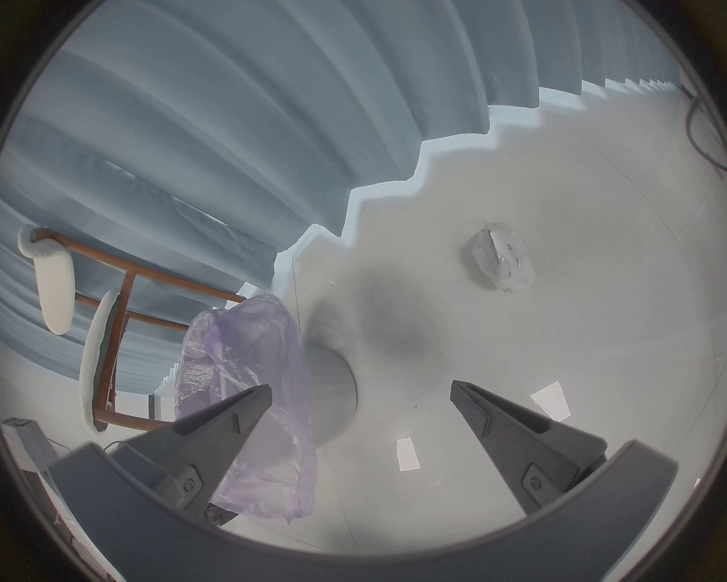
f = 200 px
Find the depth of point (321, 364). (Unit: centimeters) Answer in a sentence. Point (321, 364) appears at a camera distance of 29.3 centimeters.
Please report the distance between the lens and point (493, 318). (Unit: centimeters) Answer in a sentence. The distance between the lens and point (493, 318) is 24.8 centimeters.
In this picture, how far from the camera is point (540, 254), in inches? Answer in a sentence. In this image, the depth of point (540, 254) is roughly 9.1 inches.
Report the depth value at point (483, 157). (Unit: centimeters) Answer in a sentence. Looking through the camera, point (483, 157) is about 31.9 centimeters away.
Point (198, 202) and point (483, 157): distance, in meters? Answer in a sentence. The distance of point (198, 202) from point (483, 157) is about 0.606 meters.
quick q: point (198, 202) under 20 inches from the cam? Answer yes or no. Yes
